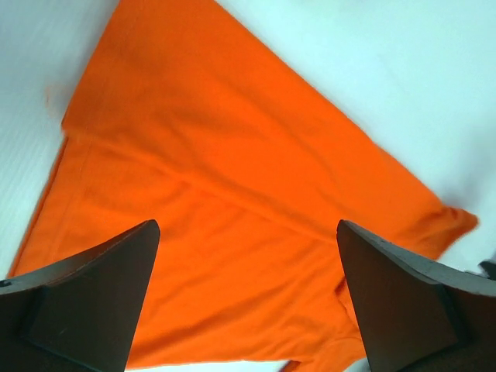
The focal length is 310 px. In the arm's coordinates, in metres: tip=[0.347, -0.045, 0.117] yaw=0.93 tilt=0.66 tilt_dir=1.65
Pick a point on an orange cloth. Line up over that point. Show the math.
Orange cloth: at (195, 132)
Spot straight below the gripper: (179, 160)
Error right in the image ≈ 0.015 m
Error up in the image ≈ 0.020 m
Image right, in the arm's axes = (cos(yaw), sin(yaw)) = (cos(0.93), sin(0.93)) = (0.598, 0.802)
Image up, in the arm's axes = (-sin(yaw), cos(yaw)) = (-0.802, 0.598)
Move = error right × image right + error up × image up = 0.015 × (0.598, 0.802) + 0.020 × (-0.802, 0.598) = (-0.007, 0.024) m
New position = tip + move = (0.347, -0.045) + (-0.007, 0.024) = (0.340, -0.021) m
Distance to move = √((-0.007)² + 0.024²) = 0.025 m
Lined up already (within 0.02 m)? 0.025 ≥ 0.02, so no
